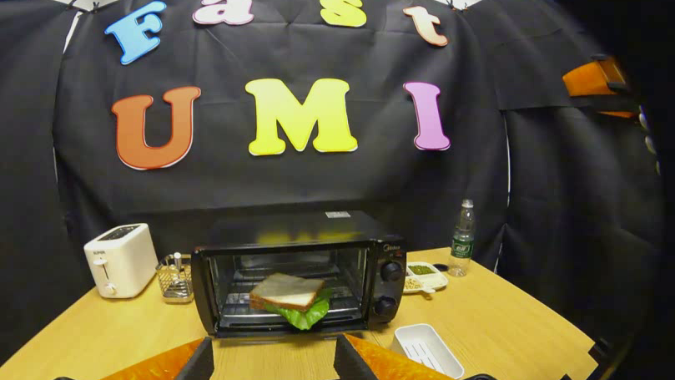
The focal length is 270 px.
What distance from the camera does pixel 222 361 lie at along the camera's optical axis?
0.285 meters

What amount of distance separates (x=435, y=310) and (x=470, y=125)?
0.756 m

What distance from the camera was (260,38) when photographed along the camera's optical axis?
71.4 cm

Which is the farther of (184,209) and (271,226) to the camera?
(184,209)

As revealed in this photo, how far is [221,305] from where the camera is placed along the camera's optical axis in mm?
361

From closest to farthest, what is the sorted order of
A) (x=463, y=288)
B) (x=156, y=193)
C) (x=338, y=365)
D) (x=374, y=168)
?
(x=338, y=365) → (x=463, y=288) → (x=156, y=193) → (x=374, y=168)

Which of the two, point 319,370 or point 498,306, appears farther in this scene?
point 498,306

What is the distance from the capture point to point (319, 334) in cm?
36.9

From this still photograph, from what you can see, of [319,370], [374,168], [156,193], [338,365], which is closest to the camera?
[338,365]

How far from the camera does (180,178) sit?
2.155 feet

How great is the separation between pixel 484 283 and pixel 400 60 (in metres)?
0.838

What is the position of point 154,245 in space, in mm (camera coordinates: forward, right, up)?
(632, -534, -175)

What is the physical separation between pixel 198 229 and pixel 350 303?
0.505 meters

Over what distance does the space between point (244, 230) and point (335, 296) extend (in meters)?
0.205

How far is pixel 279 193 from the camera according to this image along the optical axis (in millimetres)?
735

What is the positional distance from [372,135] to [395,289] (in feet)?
1.836

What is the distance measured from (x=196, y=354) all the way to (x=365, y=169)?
0.742 metres

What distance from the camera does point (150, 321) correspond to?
0.343 m

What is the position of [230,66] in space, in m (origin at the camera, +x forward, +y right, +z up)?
(0.694, -0.295, 0.448)

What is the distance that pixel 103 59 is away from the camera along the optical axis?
0.539 metres

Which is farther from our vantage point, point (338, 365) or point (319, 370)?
point (319, 370)

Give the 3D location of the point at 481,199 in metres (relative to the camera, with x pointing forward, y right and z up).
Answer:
(0.892, 0.545, -0.015)

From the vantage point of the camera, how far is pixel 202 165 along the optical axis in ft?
2.219
